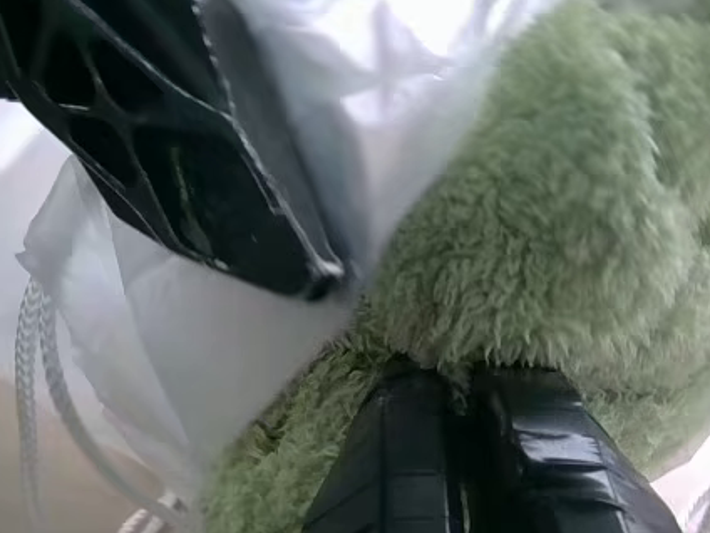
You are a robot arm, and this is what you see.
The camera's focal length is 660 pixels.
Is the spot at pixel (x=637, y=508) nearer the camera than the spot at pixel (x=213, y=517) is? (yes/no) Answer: yes
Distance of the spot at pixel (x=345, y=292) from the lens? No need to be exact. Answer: 84 millimeters
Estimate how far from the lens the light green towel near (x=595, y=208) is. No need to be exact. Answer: 74 millimeters
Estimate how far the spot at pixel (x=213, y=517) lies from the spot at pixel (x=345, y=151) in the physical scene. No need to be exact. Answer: 51 millimeters
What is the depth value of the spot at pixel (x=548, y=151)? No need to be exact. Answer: 74 millimeters
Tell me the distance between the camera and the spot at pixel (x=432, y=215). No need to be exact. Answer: 79 millimeters
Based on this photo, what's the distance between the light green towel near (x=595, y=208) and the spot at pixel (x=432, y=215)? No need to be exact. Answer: 18 millimeters
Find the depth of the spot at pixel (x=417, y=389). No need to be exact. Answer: 76 millimeters
